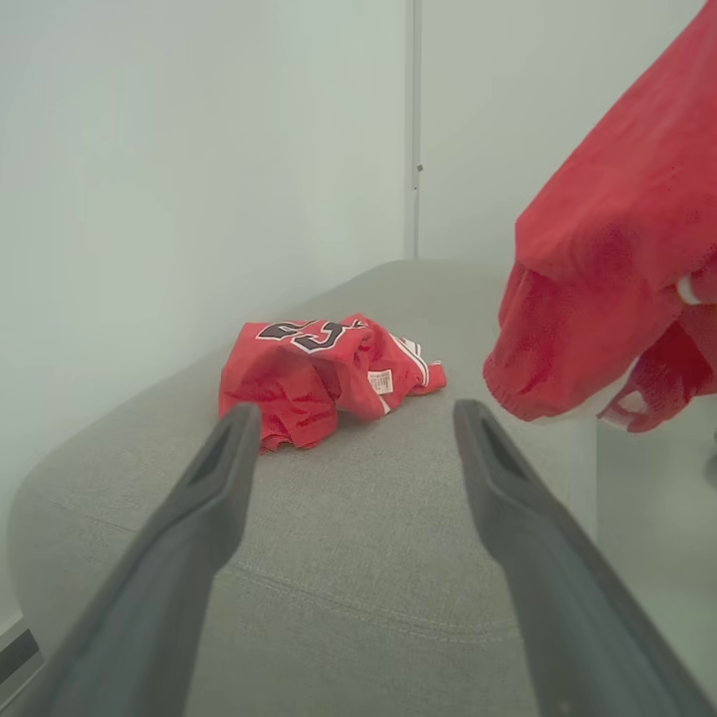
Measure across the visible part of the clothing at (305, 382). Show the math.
Real size ≈ 22.9 cm
Edges: (219, 390), (443, 371)
Size in pixels = √((443 − 219)² + (390 − 371)²) = 225 px
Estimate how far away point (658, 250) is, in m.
0.140
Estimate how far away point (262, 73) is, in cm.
85.8
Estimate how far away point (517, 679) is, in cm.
30.0
